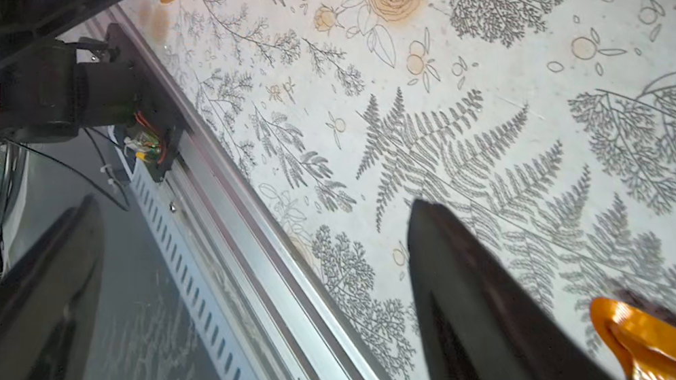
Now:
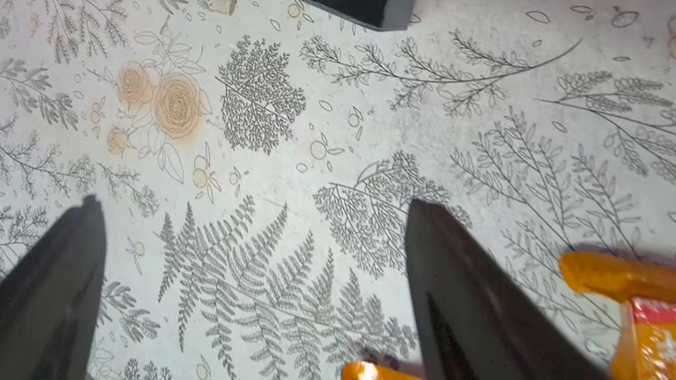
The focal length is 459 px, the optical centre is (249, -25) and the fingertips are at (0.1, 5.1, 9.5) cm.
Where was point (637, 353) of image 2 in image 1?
out of view
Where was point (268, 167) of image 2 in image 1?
[506, 62]
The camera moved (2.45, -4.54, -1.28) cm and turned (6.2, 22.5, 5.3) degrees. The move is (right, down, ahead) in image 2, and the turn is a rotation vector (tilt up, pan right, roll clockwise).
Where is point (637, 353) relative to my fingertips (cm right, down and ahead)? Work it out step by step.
Same point in image 1: out of view, so can't triangulate
Depth by eye ≈ 16.6 cm
Right of the camera ≈ 14.1 cm
Down from the camera ≈ 12.8 cm
Offset = (right, down, depth) - fingertips = (14.1, 12.8, 16.6) - (0.1, 5.1, 9.5) = (14.0, 7.7, 7.1) cm
Between the fingers? no
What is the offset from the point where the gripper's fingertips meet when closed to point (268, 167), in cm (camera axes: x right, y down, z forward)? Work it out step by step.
Same point in image 1: (506, 62)
Lens distortion: small, but non-square pixels can throw off triangulation
Depth by eye ≈ 26.5 cm
Right of the camera ≈ 1.1 cm
Down from the camera ≈ 10.3 cm
Offset = (right, down, depth) - fingertips = (1.1, 10.3, 26.5) - (0.1, 5.1, 9.5) = (1.0, 5.2, 17.0) cm
Between the fingers? no
